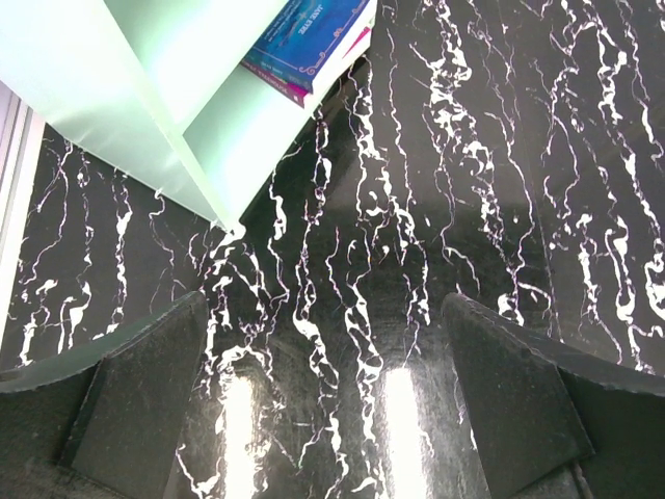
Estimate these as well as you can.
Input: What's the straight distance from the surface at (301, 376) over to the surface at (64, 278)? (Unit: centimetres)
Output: 28.0
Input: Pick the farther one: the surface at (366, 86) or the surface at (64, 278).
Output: surface at (366, 86)
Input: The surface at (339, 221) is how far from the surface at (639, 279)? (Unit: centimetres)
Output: 34.0
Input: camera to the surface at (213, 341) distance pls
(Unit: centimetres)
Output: 42.0
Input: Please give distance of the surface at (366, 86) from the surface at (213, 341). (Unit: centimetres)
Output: 35.9
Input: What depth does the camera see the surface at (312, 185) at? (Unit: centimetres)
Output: 47.3
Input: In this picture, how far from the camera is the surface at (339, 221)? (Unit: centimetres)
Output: 46.0
